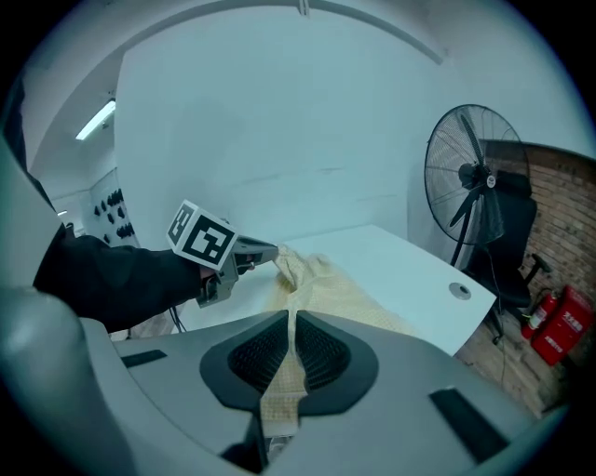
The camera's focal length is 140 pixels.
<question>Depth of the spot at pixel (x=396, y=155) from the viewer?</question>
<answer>approximately 58.0 centimeters</answer>
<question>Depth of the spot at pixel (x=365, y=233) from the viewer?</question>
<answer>approximately 59.6 centimeters</answer>
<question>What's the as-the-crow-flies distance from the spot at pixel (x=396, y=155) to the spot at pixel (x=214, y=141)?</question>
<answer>approximately 85.9 centimeters</answer>
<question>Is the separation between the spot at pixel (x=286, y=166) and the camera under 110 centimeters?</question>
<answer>yes</answer>
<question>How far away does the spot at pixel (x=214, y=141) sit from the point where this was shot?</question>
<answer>approximately 43.7 centimeters</answer>
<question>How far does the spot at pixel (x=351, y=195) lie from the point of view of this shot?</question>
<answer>approximately 62.0 centimeters</answer>
